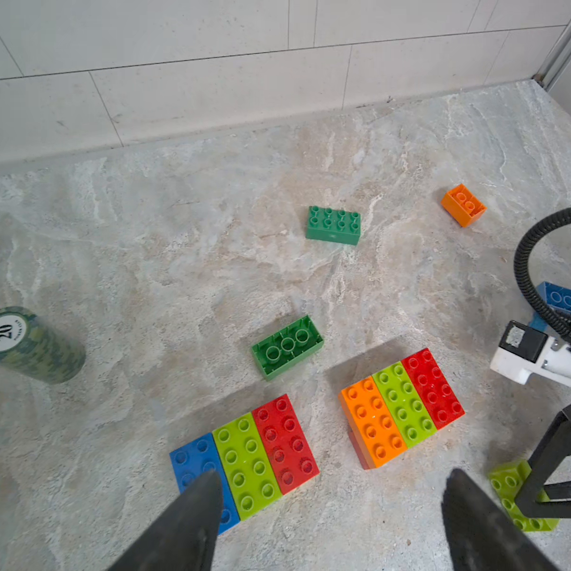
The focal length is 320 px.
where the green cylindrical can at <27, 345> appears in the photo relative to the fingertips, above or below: Above.
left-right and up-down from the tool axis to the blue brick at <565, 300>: Right: 27.5cm, then down: 8.3cm.
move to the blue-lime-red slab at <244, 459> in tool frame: Left: 6.6cm, then down: 12.0cm, then forward: 10.1cm.
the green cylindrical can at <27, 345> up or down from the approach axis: Down.
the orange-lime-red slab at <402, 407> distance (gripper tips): 18.9cm.
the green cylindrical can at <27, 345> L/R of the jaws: Left.
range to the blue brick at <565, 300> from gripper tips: 39.6cm.
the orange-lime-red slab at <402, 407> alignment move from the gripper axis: Right: 5.9cm, then down: 11.2cm.
